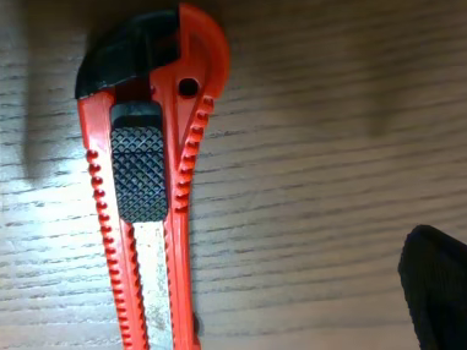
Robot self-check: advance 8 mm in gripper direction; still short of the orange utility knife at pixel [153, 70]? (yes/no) Yes.
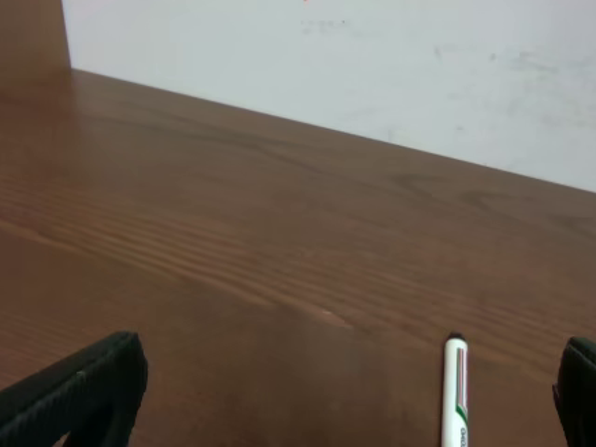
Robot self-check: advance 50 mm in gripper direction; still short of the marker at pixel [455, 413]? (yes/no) Yes.
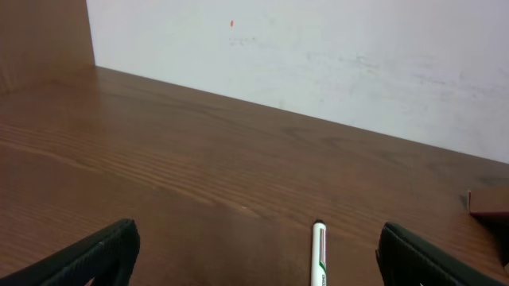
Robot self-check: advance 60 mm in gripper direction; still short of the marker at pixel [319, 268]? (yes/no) Yes.
